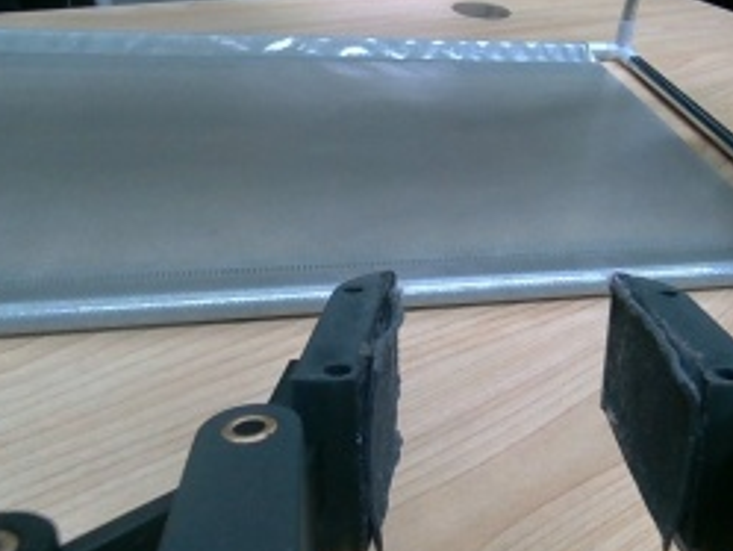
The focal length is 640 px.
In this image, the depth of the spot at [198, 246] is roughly 255 mm.
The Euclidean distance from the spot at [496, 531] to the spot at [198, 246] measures 156 mm.
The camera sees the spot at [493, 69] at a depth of 424 mm.
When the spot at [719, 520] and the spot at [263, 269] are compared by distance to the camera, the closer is the spot at [719, 520].
